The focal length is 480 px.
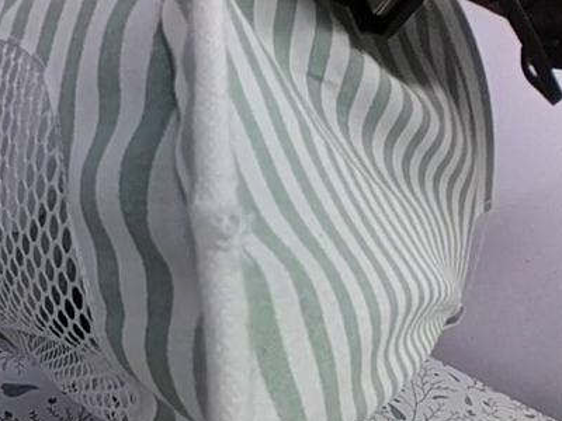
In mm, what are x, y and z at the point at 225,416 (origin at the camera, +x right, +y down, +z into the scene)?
(-8, 32, 69)

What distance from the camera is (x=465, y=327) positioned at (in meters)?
0.704

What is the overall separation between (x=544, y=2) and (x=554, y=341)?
0.629 m

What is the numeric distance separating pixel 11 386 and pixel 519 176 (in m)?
0.693

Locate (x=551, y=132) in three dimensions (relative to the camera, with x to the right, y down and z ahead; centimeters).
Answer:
(40.5, -11.8, 63.5)

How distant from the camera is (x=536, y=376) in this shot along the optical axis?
0.654 m

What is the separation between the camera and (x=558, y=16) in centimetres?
18.6

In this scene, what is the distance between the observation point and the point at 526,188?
0.658 m

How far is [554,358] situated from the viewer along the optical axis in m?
0.643

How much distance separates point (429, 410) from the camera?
0.527 metres

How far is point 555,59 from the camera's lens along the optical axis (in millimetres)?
219

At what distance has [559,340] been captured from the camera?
63.9cm

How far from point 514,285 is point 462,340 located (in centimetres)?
11.9

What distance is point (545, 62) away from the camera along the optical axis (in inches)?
7.05

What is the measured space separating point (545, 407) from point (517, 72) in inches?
20.56

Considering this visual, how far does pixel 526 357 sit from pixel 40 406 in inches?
26.48

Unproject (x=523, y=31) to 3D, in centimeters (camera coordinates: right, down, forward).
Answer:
(10.2, -7.5, 17.4)
